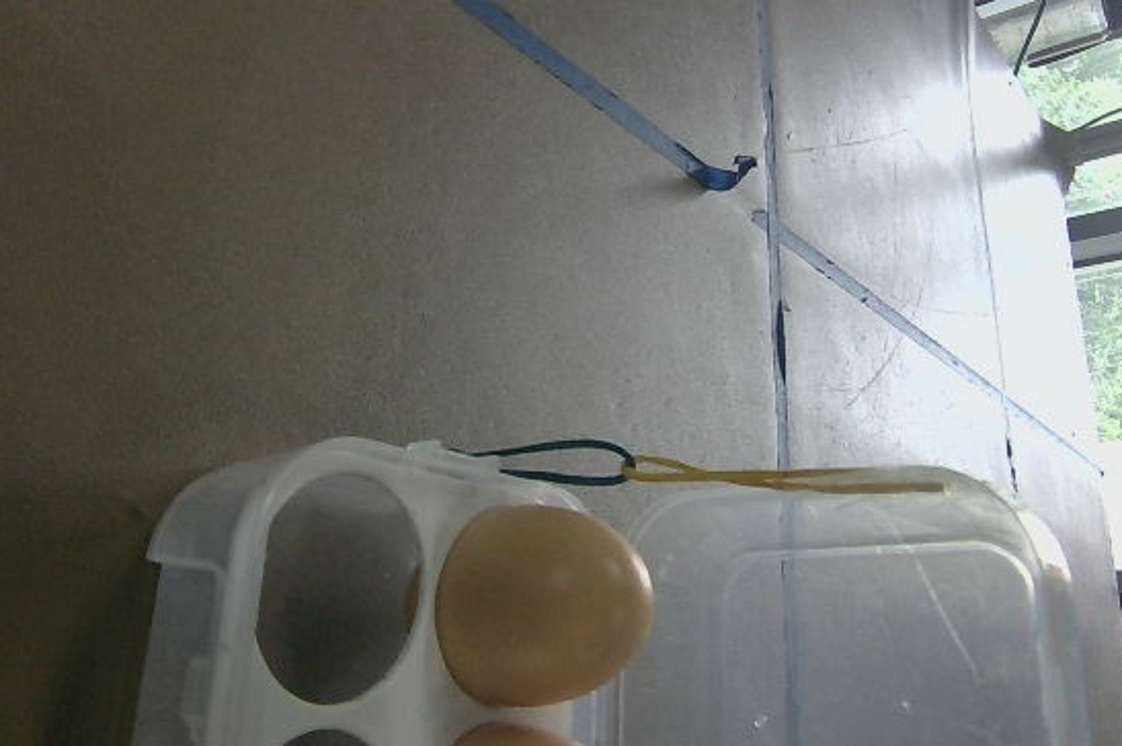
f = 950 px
**Question:** I'd like to know the width of the egg at <542, 593>.
Options: 8 centimeters | 5 centimeters | 3 centimeters
**Answer:** 5 centimeters

